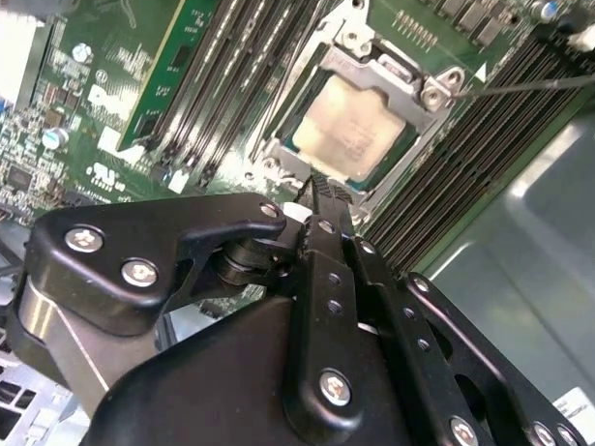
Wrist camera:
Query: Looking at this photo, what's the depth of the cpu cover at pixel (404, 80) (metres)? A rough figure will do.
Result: Depth: 0.17 m.
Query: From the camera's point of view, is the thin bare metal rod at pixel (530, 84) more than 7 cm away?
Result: yep
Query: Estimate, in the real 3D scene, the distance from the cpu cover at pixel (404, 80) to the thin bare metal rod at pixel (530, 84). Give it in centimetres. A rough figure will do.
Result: Looks like 6 cm.
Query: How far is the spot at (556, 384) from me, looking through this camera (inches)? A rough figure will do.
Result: 5 in from the camera.
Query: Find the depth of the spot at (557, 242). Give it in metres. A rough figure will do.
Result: It's about 0.17 m away.
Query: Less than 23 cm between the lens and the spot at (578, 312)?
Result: yep
